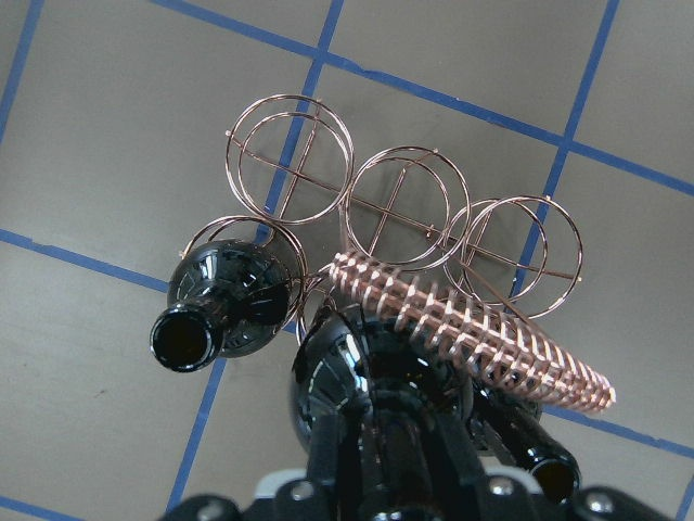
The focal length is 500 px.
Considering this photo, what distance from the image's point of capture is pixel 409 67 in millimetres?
442

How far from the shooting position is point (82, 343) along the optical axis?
449 mm

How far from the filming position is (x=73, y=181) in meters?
0.437

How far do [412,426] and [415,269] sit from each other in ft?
1.008

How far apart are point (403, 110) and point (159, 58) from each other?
21.6 cm

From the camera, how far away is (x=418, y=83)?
0.443 m

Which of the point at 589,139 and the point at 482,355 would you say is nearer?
the point at 482,355

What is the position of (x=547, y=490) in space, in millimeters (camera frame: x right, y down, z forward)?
(83, 100, 215)

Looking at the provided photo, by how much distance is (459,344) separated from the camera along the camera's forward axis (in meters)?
0.133

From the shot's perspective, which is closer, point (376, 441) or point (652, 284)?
point (376, 441)

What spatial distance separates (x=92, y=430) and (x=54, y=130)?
0.884ft

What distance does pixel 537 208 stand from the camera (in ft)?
1.500

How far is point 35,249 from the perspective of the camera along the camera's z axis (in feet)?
1.444

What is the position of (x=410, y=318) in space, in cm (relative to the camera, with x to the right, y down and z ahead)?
(1.6, 1.7, 13.9)

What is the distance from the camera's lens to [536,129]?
0.451 m

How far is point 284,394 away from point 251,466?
0.246ft

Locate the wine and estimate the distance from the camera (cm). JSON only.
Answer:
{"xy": [346, 368], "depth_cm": 18.5}

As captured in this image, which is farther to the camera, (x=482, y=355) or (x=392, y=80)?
(x=392, y=80)
